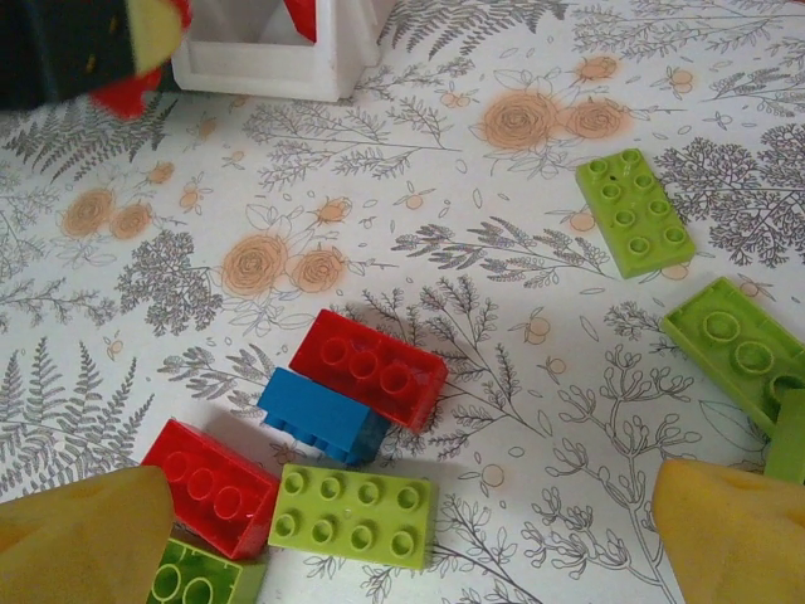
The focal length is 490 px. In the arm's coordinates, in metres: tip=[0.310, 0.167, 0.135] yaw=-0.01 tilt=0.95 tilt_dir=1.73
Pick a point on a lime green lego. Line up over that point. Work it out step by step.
Lime green lego: at (647, 238)
Where the gripper would land: (480, 527)
Gap right in the picture ≈ 0.087 m
Gap up in the picture ≈ 0.117 m
Picture right, in the arm's axes = (cos(yaw), sin(yaw)) = (cos(-0.01), sin(-0.01)) = (1.000, -0.010)
Picture up, in the arm's axes = (-sin(yaw), cos(yaw)) = (0.010, 1.000)
Move = gap right × picture right + gap up × picture up = 0.087 × (1.000, -0.010) + 0.117 × (0.010, 1.000) = (0.088, 0.116) m
Target = tip + move = (0.310, 0.167) + (0.088, 0.116) = (0.398, 0.283) m
Length of the move = √(0.088² + 0.116²) = 0.146 m
Lined up before moving (within 0.02 m)? 0.146 ≥ 0.02, so no
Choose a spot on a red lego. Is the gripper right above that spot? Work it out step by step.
Red lego: at (224, 496)
Where the gripper would land: (480, 527)
Gap right in the picture ≈ -0.104 m
Gap up in the picture ≈ 0.014 m
Picture right, in the arm's axes = (cos(yaw), sin(yaw)) = (cos(-0.01), sin(-0.01)) = (1.000, -0.010)
Picture up, in the arm's axes = (-sin(yaw), cos(yaw)) = (0.010, 1.000)
Move = gap right × picture right + gap up × picture up = -0.104 × (1.000, -0.010) + 0.014 × (0.010, 1.000) = (-0.104, 0.015) m
Target = tip + move = (0.310, 0.167) + (-0.104, 0.015) = (0.206, 0.182) m
Length of the move = √((-0.104)² + 0.015²) = 0.105 m
Lined up (within 0.02 m)? 0.105 ≥ 0.02, so no
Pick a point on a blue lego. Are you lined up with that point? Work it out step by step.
Blue lego: at (325, 420)
Where the gripper would land: (480, 527)
Gap right in the picture ≈ -0.055 m
Gap up in the picture ≈ 0.039 m
Picture right, in the arm's axes = (cos(yaw), sin(yaw)) = (cos(-0.01), sin(-0.01)) = (1.000, -0.010)
Picture up, in the arm's axes = (-sin(yaw), cos(yaw)) = (0.010, 1.000)
Move = gap right × picture right + gap up × picture up = -0.055 × (1.000, -0.010) + 0.039 × (0.010, 1.000) = (-0.055, 0.040) m
Target = tip + move = (0.310, 0.167) + (-0.055, 0.040) = (0.255, 0.207) m
Length of the move = √((-0.055)² + 0.040²) = 0.068 m
Lined up (within 0.02 m)? 0.068 ≥ 0.02, so no
